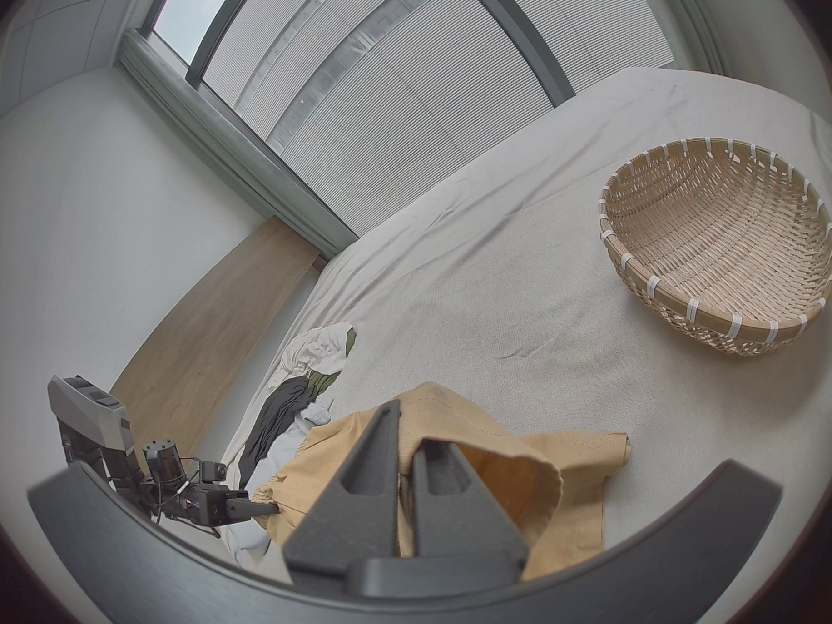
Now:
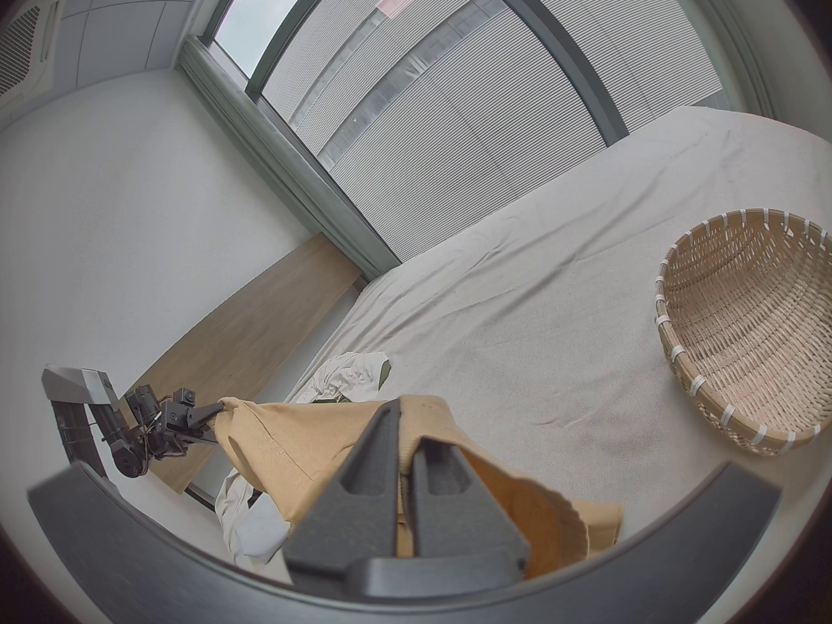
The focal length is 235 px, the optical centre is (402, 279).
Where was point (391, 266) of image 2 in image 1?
[349, 242]
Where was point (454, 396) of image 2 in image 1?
[418, 348]
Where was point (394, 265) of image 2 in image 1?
[352, 241]
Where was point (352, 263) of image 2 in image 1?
[309, 243]
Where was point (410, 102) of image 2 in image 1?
[356, 74]
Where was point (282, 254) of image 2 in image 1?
[236, 242]
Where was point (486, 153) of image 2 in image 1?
[434, 120]
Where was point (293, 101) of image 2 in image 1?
[236, 86]
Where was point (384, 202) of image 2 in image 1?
[336, 178]
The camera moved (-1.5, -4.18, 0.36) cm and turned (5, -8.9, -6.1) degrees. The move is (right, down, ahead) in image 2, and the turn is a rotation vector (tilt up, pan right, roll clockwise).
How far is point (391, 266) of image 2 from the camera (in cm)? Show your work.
Match in image 1: (349, 242)
Lens distortion: small
Without the rotation = (349, 242) rotated by (-5, 8.9, 6.1) degrees = (390, 260)
Disparity in y = 260 - 266 = -6 px, too small to triangulate
Depth ≈ 147.1 cm
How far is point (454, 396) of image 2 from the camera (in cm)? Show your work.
Match in image 1: (418, 348)
Lens distortion: too large to triangulate
Depth ≈ 37.0 cm
